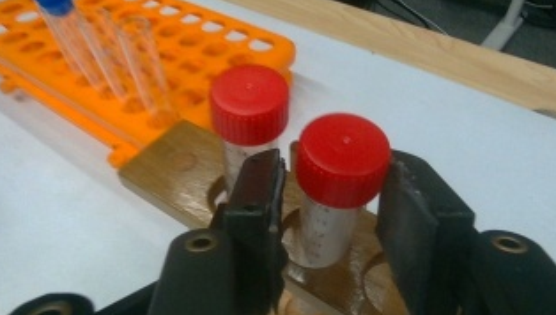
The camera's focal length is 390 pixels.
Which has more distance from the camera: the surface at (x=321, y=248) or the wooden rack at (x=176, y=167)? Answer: wooden rack at (x=176, y=167)
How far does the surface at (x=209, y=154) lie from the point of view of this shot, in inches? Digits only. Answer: 5.8
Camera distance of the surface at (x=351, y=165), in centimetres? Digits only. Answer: 8.0
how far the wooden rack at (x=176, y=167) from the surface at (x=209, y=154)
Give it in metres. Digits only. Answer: 0.013
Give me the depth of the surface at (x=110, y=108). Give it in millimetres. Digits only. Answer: 226
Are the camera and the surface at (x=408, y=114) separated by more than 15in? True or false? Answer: False.
